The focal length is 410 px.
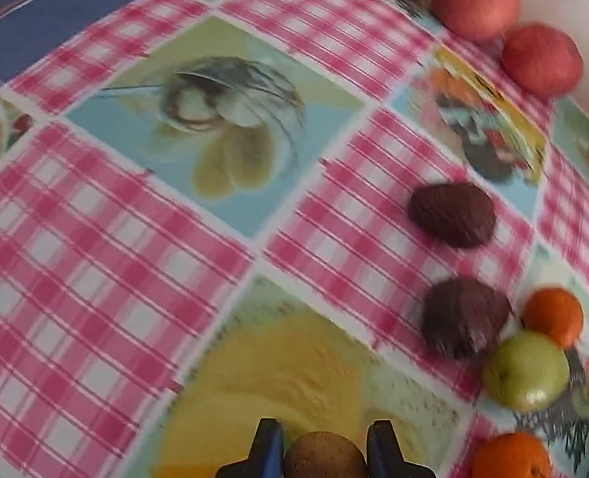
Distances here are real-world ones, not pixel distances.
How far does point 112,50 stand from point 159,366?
0.166 m

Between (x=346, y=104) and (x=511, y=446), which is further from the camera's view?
(x=346, y=104)

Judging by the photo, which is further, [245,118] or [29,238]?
[245,118]

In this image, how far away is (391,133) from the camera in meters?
0.214

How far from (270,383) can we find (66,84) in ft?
0.565

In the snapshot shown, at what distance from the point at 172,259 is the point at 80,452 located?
0.078 m

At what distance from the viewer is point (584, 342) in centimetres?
19.9

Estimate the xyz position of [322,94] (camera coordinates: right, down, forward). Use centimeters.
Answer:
(1.4, -7.8, 21.1)

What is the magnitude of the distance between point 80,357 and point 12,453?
0.045 meters

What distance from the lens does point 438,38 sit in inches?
11.16

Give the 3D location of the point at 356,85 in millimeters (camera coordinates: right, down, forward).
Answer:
(34, -89, 222)

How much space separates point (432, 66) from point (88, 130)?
214mm

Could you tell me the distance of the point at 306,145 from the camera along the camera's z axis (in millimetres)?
193

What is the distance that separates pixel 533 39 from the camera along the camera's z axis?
268mm

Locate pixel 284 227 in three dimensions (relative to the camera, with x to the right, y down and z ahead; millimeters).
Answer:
(-4, -5, 170)

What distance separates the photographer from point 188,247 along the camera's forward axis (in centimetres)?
15.4

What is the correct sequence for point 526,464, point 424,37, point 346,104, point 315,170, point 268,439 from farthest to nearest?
1. point 424,37
2. point 346,104
3. point 315,170
4. point 526,464
5. point 268,439

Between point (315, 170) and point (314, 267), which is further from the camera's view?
point (315, 170)

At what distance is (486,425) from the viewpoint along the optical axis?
0.519 ft

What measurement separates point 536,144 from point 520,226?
9.2 cm

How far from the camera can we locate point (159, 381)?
0.130 metres

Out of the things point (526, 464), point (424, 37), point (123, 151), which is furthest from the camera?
point (424, 37)

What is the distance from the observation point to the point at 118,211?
152 mm
